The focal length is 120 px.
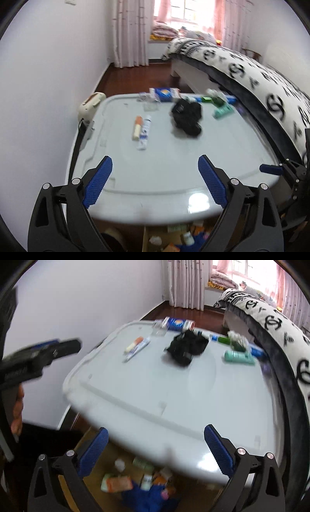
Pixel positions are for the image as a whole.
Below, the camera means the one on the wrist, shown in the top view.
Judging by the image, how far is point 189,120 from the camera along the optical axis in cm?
33.8

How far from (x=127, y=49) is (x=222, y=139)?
6.170 ft

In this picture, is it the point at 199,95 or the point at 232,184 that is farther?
the point at 199,95

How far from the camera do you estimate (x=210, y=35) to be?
5.764ft

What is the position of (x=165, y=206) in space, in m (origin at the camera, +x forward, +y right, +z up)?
(0.203, 0.018, -0.164)

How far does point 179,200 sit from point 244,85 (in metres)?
0.523

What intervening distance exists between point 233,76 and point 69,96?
943mm

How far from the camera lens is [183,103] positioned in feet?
1.299

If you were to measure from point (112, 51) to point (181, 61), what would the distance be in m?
1.185

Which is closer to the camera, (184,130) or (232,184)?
(232,184)

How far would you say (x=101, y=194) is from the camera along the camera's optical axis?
211 mm

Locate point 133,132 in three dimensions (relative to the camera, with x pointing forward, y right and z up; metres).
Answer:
(0.347, -0.067, -0.018)

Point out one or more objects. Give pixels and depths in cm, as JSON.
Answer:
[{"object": "orange-capped stick", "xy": [137, 128], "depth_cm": 34.5}, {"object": "black-and-white cover", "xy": [251, 73], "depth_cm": 38.3}, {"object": "grey plastic lid", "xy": [174, 170], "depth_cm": 26.5}, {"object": "blue box", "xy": [165, 94], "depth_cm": 44.1}, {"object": "teal pack", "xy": [222, 111], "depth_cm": 39.7}]

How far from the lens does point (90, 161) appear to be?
267 mm

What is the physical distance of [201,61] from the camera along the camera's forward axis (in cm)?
68.5

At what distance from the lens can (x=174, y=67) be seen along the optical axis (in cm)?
140.8

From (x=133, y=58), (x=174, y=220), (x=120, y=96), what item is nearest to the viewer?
(x=174, y=220)

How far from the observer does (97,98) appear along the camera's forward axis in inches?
27.54
